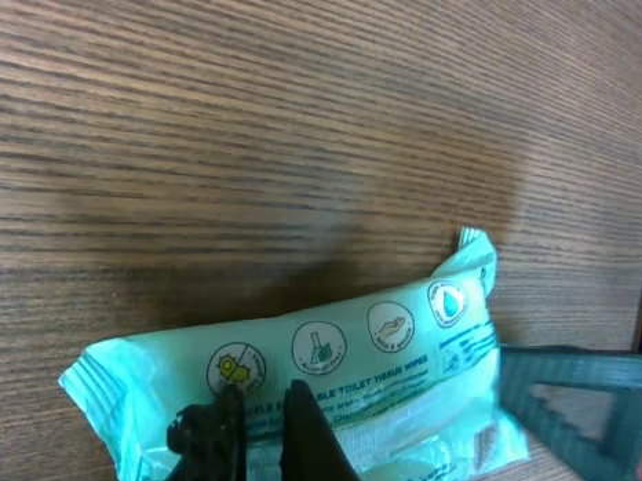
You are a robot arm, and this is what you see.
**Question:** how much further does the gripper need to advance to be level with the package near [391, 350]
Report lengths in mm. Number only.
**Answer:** 16

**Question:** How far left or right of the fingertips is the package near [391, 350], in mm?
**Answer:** right: 32

